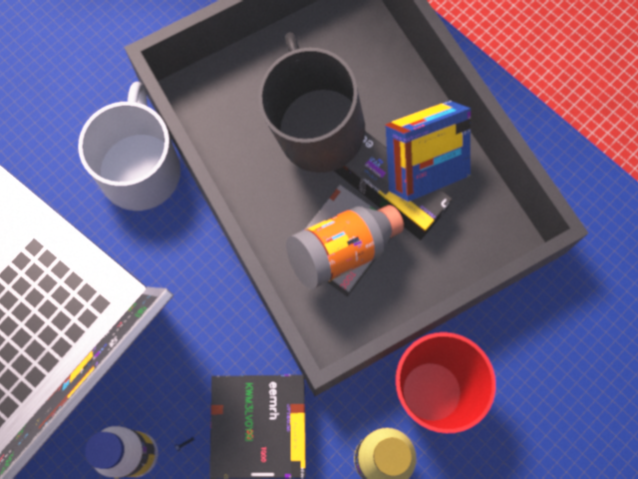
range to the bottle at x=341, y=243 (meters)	0.757
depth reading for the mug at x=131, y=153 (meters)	0.877
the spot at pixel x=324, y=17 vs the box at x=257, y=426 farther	spot at pixel x=324, y=17
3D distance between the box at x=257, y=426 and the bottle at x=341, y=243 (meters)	0.187
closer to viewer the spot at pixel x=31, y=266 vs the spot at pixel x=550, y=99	spot at pixel x=31, y=266
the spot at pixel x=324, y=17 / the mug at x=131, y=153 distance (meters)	0.268
